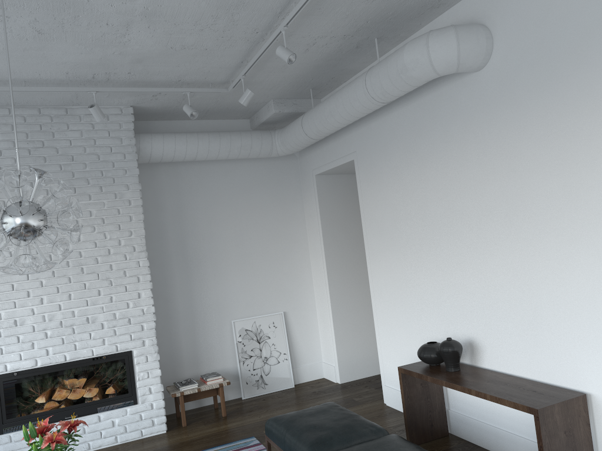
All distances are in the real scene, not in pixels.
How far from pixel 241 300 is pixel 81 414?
203cm

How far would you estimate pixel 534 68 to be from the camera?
3149mm

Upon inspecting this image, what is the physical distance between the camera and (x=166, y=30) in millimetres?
3560

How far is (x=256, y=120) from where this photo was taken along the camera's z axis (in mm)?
6067

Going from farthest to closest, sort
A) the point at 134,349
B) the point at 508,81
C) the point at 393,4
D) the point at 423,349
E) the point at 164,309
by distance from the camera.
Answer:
the point at 164,309
the point at 134,349
the point at 423,349
the point at 393,4
the point at 508,81

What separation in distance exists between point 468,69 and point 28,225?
2.85 meters

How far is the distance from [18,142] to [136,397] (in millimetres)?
2604

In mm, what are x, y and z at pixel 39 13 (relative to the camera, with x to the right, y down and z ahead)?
(-1565, -1273, 3122)

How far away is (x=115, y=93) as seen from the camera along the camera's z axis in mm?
4747

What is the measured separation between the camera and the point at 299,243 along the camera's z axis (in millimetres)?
6394

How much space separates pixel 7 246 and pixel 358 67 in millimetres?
3317

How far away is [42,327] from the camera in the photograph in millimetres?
4698

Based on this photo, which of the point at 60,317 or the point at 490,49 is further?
the point at 60,317

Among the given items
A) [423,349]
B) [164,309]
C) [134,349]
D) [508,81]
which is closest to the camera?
[508,81]

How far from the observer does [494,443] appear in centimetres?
376

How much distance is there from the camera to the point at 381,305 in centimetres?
502

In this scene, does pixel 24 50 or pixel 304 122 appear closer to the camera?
pixel 24 50

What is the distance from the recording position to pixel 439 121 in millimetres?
3988

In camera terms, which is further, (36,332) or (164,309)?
(164,309)

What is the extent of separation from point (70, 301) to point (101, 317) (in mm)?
322

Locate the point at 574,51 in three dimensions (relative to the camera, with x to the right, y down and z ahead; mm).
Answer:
(1518, -967, 2892)

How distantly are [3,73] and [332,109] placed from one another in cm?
263

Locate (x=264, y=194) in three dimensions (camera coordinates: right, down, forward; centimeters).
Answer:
(-44, -38, 627)
